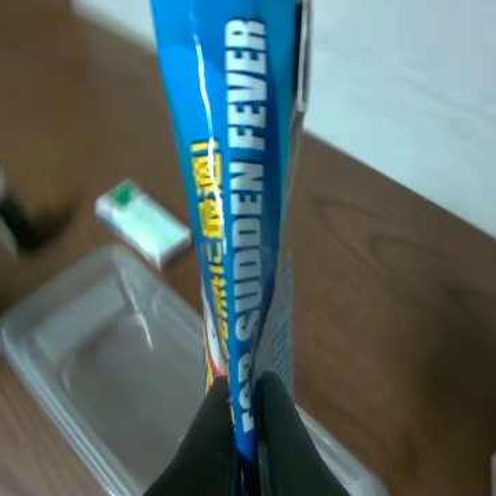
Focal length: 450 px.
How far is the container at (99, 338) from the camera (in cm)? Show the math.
Real size ~ 17.3 cm
Edges: (52, 419), (194, 311)
Size in pixels = sqrt((194 - 52)**2 + (419 - 311)**2) = 178 px
Depth = focal length * real size / size in pixels = 450 * 17.3 / 178 = 43.7 cm
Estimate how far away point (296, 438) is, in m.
0.066
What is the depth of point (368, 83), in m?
0.521
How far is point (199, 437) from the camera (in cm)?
6.6
